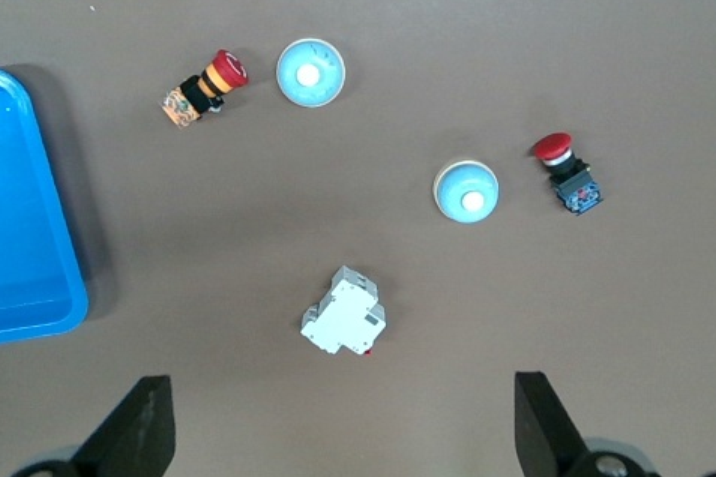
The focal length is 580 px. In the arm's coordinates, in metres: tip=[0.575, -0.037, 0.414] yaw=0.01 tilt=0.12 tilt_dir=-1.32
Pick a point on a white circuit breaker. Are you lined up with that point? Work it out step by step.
White circuit breaker: pixel (345, 320)
Going straight down, the gripper lands at: (353, 135)
Error right in the image ≈ -0.012 m
Error up in the image ≈ -0.181 m
Image right, in the arm's axes = (cos(yaw), sin(yaw)) = (cos(0.01), sin(0.01)) = (1.000, 0.010)
Image up, in the arm's axes = (-sin(yaw), cos(yaw)) = (-0.010, 1.000)
Move = error right * image right + error up * image up = -0.012 * (1.000, 0.010) + (-0.181) * (-0.010, 1.000) = (-0.010, -0.181) m
Target = tip + move = (0.575, -0.037) + (-0.010, -0.181) = (0.565, -0.218) m
Distance to move = sqrt((-0.010)^2 + (-0.181)^2) = 0.181 m
Lined up (within 0.02 m)? 0.181 >= 0.02, so no
